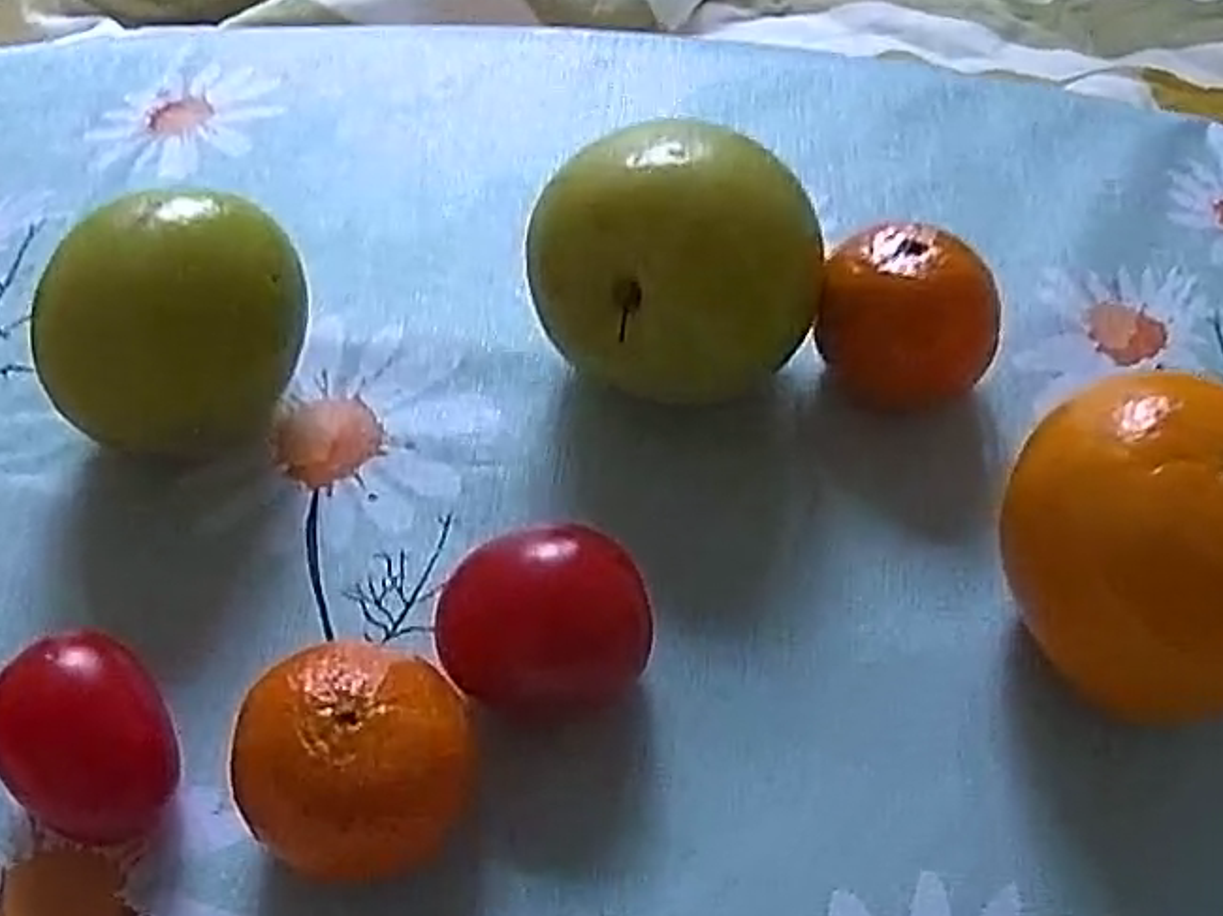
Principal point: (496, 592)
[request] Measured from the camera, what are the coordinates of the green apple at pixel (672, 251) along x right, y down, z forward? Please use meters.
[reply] (0.028, -0.061, 0.185)
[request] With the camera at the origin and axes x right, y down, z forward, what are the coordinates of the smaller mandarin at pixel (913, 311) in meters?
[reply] (0.074, -0.055, 0.194)
